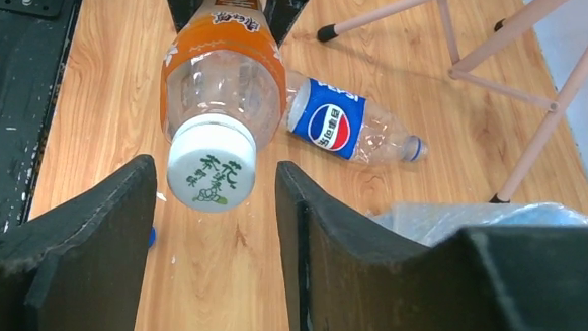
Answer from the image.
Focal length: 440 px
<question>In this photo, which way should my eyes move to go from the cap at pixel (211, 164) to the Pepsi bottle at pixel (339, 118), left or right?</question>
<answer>Right</answer>
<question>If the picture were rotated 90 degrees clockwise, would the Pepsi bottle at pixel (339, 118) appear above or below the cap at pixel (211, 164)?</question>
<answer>Below</answer>
